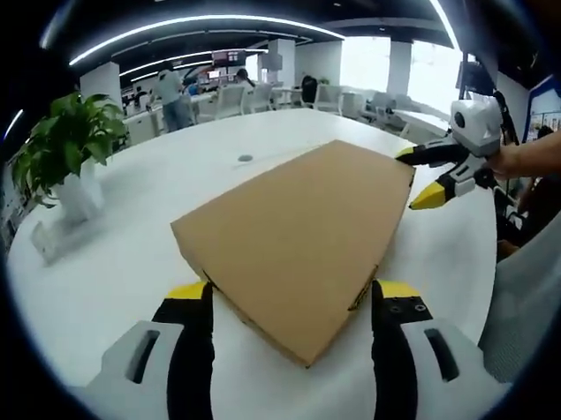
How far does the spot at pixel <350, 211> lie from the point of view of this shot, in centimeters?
16.1 centimeters.

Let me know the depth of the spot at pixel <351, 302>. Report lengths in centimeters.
9.6 centimeters.

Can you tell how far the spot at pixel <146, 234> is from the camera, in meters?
0.259 meters.

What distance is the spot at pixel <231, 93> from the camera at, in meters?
1.901 meters.

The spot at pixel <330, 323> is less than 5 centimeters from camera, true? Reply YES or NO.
NO.

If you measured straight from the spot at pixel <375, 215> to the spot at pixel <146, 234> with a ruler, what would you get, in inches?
13.1 inches.

